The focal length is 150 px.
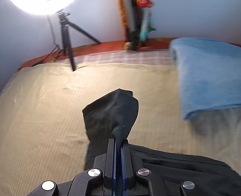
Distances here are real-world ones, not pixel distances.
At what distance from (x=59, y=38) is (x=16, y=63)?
39.8 cm

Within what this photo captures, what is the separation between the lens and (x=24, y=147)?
31.3cm

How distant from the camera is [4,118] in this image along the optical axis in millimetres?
409

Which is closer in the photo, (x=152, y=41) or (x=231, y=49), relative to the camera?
(x=231, y=49)

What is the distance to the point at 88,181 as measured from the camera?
0.067 meters

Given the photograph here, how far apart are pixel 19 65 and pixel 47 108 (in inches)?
21.59

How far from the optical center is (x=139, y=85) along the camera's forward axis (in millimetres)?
368

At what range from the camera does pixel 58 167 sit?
27.0 cm

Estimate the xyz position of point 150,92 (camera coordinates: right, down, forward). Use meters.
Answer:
(0.072, -0.013, 0.346)

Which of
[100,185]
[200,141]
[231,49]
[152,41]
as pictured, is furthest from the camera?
[152,41]

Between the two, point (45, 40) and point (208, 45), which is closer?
point (208, 45)

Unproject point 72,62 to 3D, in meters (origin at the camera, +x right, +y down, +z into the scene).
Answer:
(-0.166, -0.126, 0.478)

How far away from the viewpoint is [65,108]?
37.3 cm

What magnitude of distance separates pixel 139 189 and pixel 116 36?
549mm

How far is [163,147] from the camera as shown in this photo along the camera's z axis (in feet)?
0.841

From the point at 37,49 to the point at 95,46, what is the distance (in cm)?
31.8

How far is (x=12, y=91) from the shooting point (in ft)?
1.661

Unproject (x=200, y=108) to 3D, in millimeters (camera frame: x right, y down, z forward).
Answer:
(147, 17, 239)

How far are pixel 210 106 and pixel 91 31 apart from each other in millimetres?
488

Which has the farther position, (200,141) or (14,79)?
(14,79)

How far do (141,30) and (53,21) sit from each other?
0.355m

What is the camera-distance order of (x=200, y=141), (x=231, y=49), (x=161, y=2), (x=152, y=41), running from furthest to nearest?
(x=152, y=41)
(x=161, y=2)
(x=231, y=49)
(x=200, y=141)

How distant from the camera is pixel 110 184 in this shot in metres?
0.069
